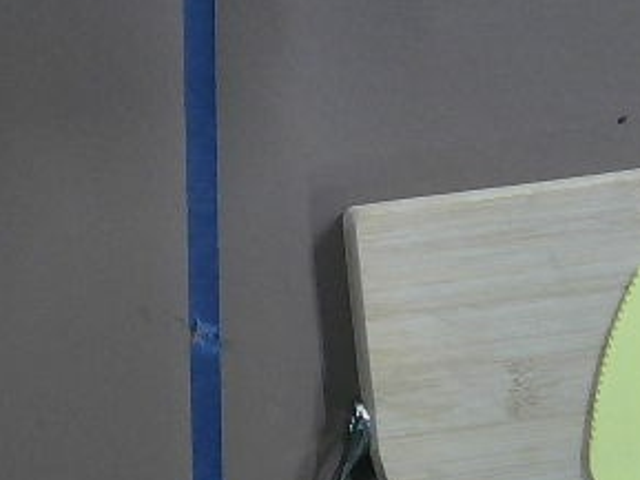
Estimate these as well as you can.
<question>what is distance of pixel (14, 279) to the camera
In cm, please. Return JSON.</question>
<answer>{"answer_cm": 32.4}</answer>
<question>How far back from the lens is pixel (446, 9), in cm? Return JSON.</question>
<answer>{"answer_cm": 33.7}</answer>
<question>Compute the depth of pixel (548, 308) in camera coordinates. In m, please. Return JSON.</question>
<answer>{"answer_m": 0.336}</answer>
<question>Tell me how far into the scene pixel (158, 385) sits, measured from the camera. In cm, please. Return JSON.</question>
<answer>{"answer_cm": 33.2}</answer>
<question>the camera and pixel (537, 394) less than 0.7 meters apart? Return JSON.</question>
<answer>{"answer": true}</answer>
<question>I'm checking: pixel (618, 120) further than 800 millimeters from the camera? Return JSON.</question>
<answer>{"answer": false}</answer>
